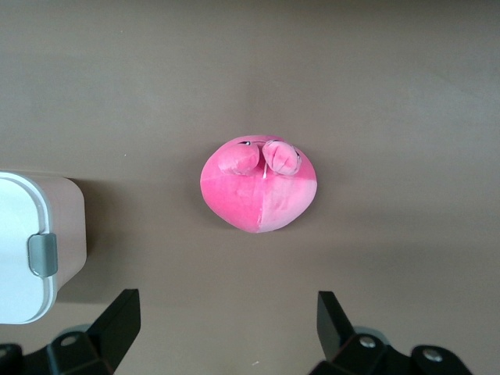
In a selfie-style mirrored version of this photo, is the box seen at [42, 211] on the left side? No.
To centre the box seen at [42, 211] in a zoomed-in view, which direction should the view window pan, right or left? Left.
